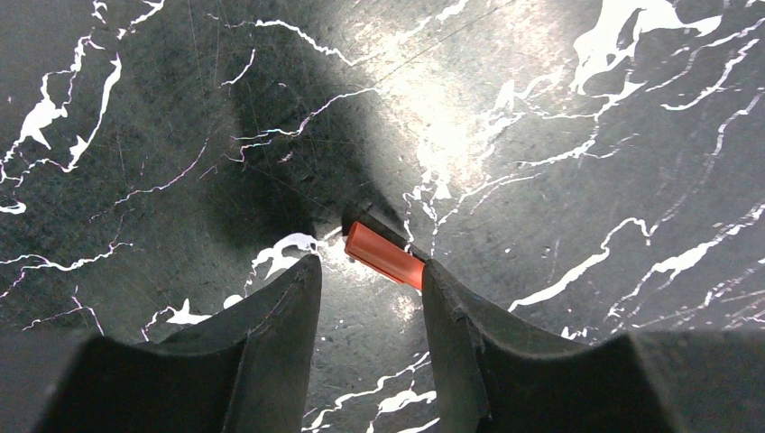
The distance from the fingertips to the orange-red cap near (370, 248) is 0.008 meters.
